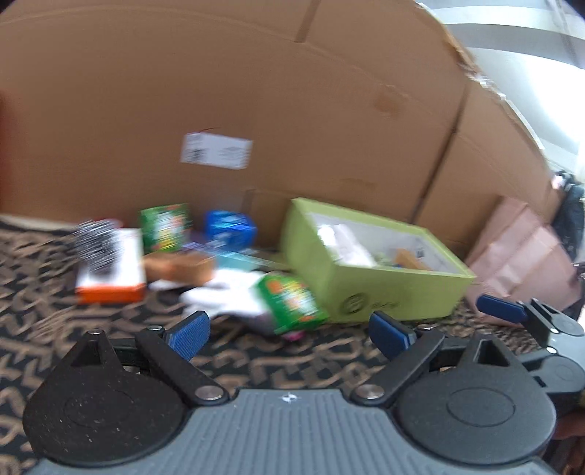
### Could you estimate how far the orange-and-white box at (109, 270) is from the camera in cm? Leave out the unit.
22.7

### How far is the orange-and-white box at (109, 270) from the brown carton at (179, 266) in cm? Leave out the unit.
7.5

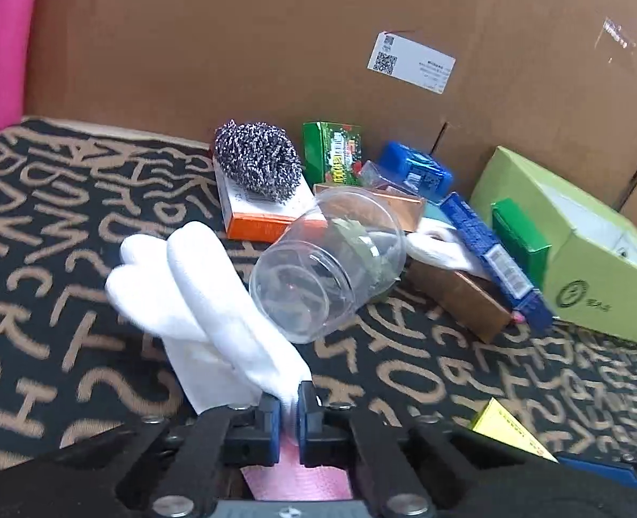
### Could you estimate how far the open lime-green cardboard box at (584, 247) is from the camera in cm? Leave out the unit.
27.4

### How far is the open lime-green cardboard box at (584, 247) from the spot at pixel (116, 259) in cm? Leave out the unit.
33.8

